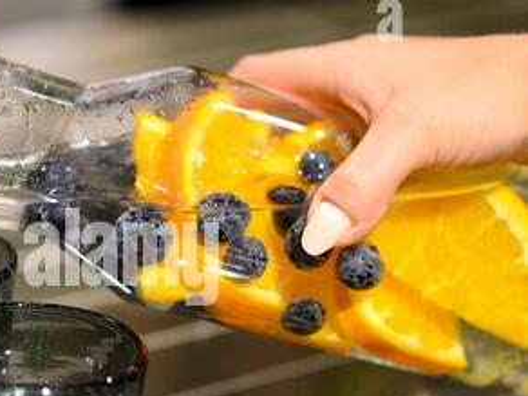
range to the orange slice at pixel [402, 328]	40.4 inches
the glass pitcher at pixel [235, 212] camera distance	39.1 inches
